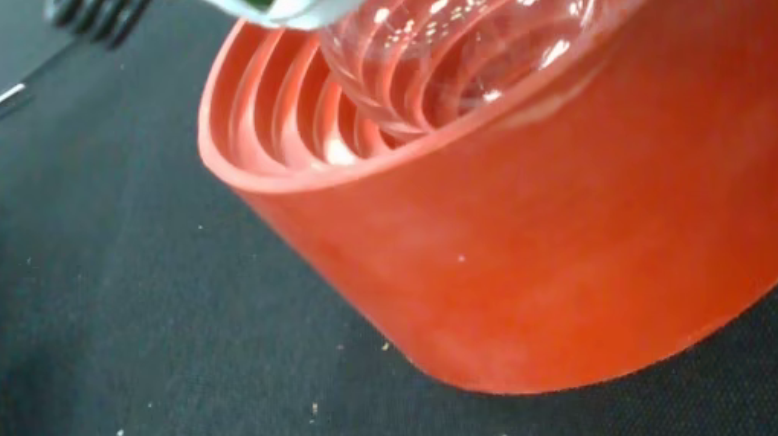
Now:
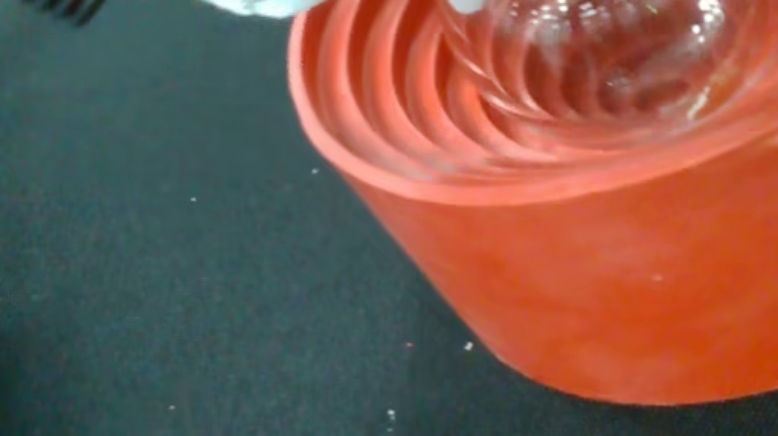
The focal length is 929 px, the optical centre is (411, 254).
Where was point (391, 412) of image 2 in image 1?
[315, 405]
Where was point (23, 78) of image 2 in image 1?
[95, 131]
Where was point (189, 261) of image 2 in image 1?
[188, 280]
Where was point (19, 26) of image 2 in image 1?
[100, 87]
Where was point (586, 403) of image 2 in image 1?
[469, 393]
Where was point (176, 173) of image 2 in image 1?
[192, 205]
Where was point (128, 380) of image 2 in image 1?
[124, 383]
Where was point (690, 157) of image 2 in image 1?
[442, 146]
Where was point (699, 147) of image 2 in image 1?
[450, 137]
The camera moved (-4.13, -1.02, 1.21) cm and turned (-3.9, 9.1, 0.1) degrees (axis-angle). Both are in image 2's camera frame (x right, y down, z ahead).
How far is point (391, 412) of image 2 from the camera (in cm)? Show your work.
Match in image 1: (315, 405)
Lens distortion: small
Without the rotation = (315, 405) rotated by (3.9, -9.1, -0.1) degrees = (164, 344)
Shift in x = 164 - 391 = -227 px
Pixels from centre = 164 - 411 = -247 px
Depth = (focal length * move right - pixels from centre * move ahead) / shift = (929 * (-4.13) - (-247) * 1.21) / (-227) = (-3836.77 - (-298.87)) / (-227) = -3537.9 / (-227) = 15.6 cm
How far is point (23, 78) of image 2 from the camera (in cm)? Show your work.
Match in image 1: (95, 131)
Lens distortion: small
Without the rotation = (95, 131) rotated by (3.9, -9.1, -0.1) degrees = (-86, 55)
Shift in x = -86 - 23 = -109 px
Pixels from centre = -86 - 411 = -497 px
Depth = (focal length * move right - pixels from centre * move ahead) / shift = (929 * (-4.13) - (-497) * 1.21) / (-109) = (-3836.77 - (-601.37)) / (-109) = -3235.4 / (-109) = 29.7 cm
